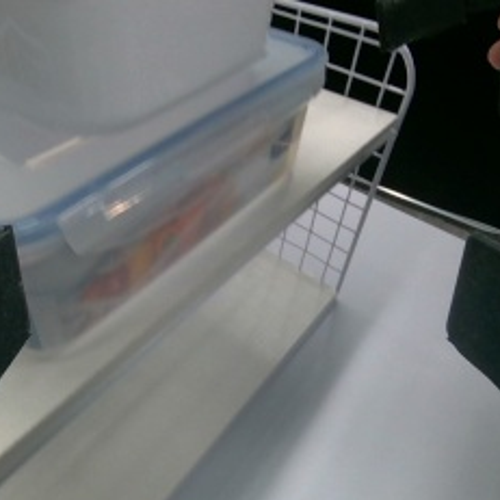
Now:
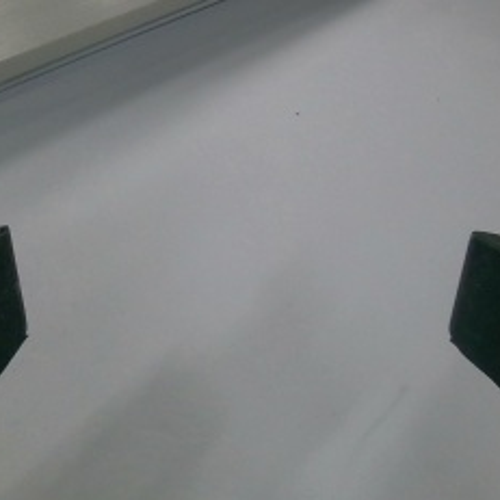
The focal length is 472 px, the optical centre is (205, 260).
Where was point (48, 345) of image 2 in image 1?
out of view
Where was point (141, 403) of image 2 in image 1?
out of view
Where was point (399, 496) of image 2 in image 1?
out of view
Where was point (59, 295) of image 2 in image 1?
out of view
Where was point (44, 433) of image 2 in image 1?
out of view
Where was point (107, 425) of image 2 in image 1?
out of view
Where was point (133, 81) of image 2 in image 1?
out of view
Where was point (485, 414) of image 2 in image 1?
out of view
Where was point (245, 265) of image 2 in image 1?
out of view
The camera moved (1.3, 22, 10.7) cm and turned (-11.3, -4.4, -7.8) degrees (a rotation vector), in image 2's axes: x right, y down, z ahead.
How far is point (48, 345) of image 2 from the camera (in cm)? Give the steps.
Match in image 1: out of view, so can't triangulate
Estimated depth ≈ 15.0 cm
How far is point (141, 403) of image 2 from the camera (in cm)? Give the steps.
Match in image 1: out of view, so can't triangulate
Estimated depth ≈ 14.2 cm
